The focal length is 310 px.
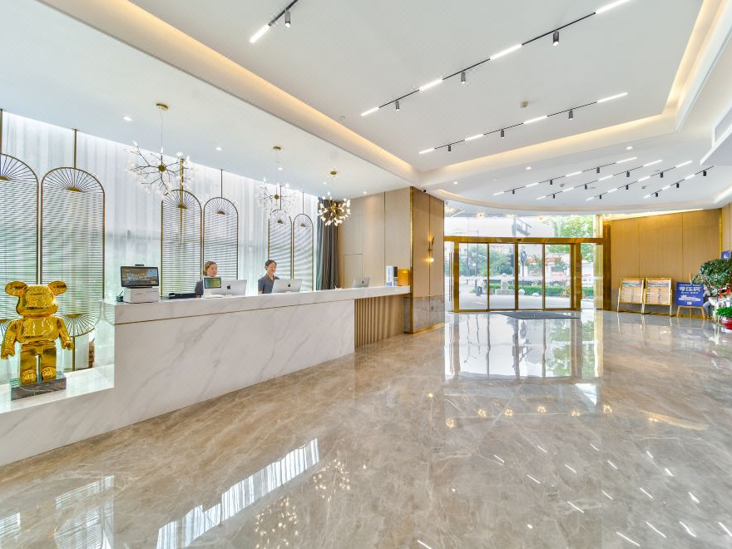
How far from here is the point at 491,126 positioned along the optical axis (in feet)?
17.4

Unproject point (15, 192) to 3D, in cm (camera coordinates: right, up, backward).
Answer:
(-493, 115, -437)

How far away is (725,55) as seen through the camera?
3.50 meters

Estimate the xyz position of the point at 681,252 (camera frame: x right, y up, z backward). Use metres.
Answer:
(11.22, 0.78, -11.22)

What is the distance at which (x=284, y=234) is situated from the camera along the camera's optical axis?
26.7 feet

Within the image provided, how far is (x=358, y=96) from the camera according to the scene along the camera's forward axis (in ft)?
14.5

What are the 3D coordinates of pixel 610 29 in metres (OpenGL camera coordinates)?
(2.53, 2.54, -3.27)

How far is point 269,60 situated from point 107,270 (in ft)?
14.2

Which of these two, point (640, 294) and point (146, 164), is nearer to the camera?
point (146, 164)

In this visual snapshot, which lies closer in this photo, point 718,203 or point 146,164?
point 146,164

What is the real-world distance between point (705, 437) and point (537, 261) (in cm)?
1124

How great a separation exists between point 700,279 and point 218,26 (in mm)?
13328

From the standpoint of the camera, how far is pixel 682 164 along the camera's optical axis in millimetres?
7066

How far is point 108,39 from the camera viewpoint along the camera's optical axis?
2995 mm

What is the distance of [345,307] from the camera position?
19.3 ft

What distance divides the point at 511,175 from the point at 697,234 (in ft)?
29.1

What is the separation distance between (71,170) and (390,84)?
5089 mm

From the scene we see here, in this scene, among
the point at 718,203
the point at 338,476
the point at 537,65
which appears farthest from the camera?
the point at 718,203

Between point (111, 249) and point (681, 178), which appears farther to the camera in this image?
point (681, 178)

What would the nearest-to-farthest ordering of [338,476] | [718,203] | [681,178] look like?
[338,476] → [681,178] → [718,203]

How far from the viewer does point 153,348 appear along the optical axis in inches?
133

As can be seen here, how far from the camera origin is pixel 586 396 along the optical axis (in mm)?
3894

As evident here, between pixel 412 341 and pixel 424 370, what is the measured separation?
82.3 inches
